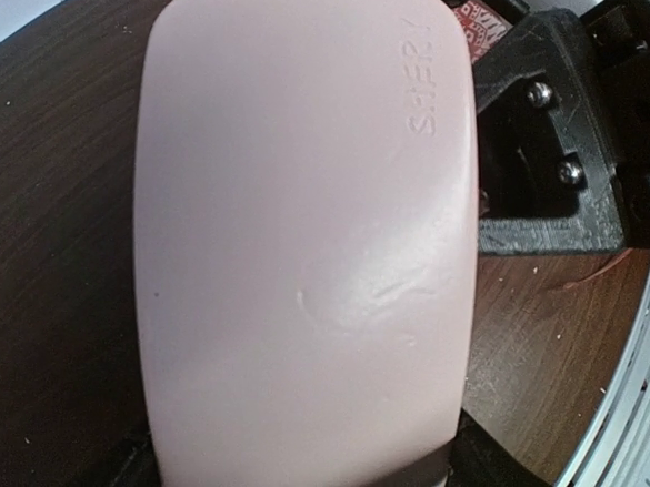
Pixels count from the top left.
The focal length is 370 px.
* **jaw tip to the pink case located at (306, 203) distance (meters):** 0.065
